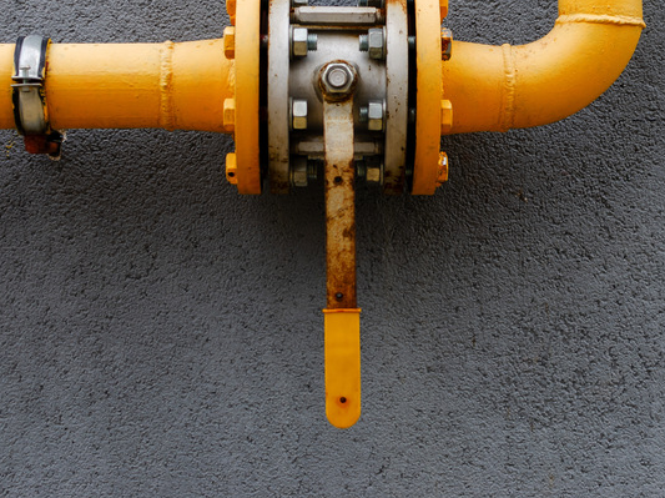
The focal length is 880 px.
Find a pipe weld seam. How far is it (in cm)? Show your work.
Pixel: (508, 89)
Edges: (507, 131), (510, 45)
Span in pixels = sqrt((510 - 507)^2 + (131 - 45)^2) = 86 px
True span ≈ 7.2 cm
Distance = focal length * true span / span in pixels = 880 * 7.2 / 86 = 73.7 cm
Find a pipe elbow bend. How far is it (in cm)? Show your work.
Pixel: (539, 74)
Edges: (454, 104), (639, 36)
Span in pixels = sqrt((639 - 454)^2 + (104 - 36)^2) = 197 px
True span ≈ 16.4 cm
Distance = focal length * true span / span in pixels = 880 * 16.4 / 197 = 73.3 cm
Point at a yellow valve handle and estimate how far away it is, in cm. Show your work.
Pixel: (342, 366)
Edges: (341, 308), (343, 427)
Span in pixels = sqrt((343 - 341)^2 + (427 - 308)^2) = 119 px
True span ≈ 8.9 cm
Distance = focal length * true span / span in pixels = 880 * 8.9 / 119 = 65.8 cm
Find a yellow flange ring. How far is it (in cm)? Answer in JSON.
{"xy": [248, 85], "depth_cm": 67.7}
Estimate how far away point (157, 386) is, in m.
0.81
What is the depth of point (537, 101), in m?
0.74
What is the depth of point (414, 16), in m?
0.71
